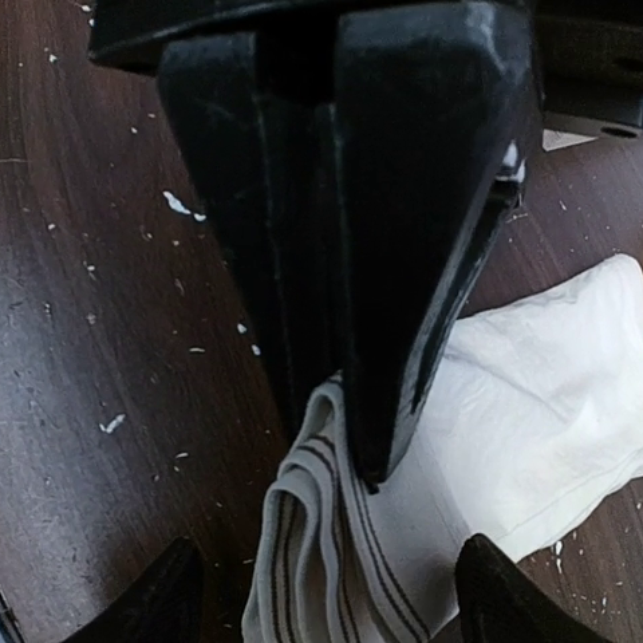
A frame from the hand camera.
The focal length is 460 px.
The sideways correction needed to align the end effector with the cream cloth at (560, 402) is 9.2 centimetres to the right.
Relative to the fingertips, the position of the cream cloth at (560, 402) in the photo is higher.
